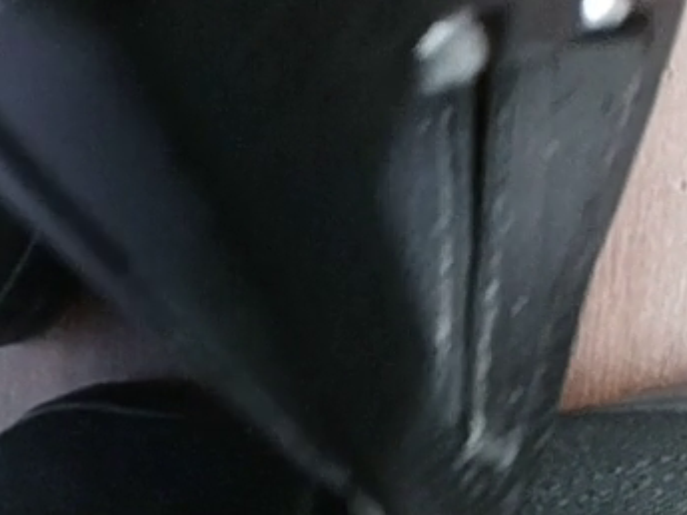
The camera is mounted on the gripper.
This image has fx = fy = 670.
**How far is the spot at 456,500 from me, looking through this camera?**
6.5 centimeters

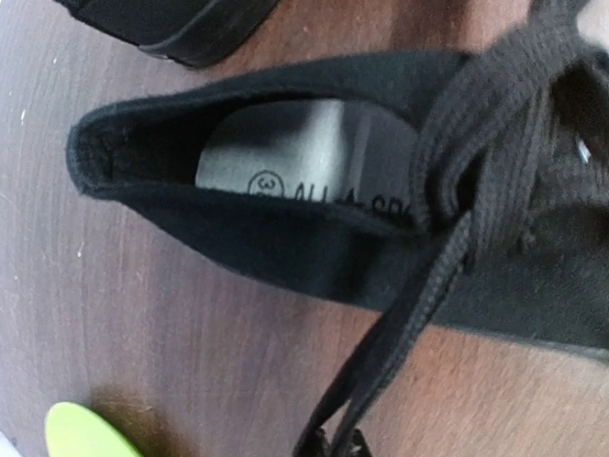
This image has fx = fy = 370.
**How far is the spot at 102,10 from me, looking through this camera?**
10.1 centimeters

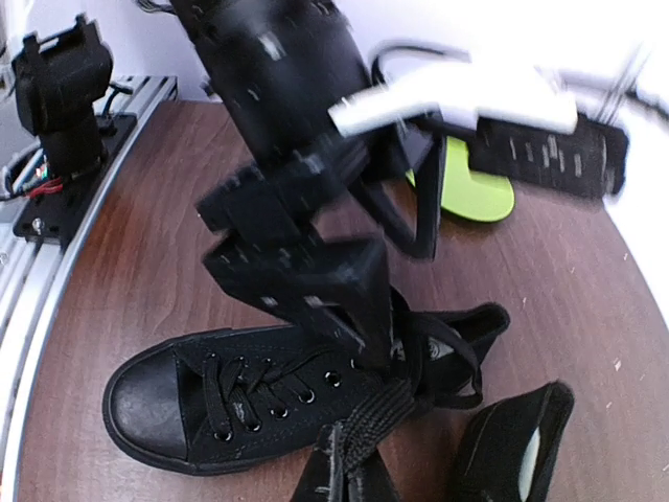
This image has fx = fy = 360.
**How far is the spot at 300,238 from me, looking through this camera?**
11.4 centimeters

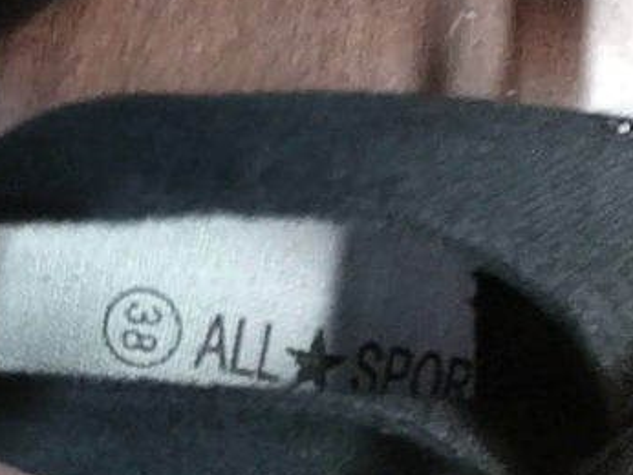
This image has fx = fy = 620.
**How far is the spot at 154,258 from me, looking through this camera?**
9.7 centimeters

